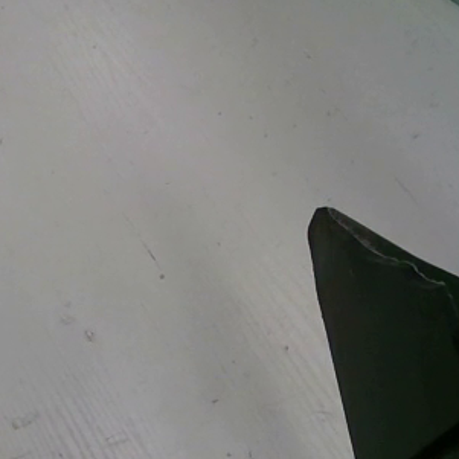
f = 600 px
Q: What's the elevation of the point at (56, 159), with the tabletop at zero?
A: Approx. 0.0 cm.
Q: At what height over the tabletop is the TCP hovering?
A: Approx. 17.2 cm.
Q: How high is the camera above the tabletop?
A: Approx. 31.4 cm.
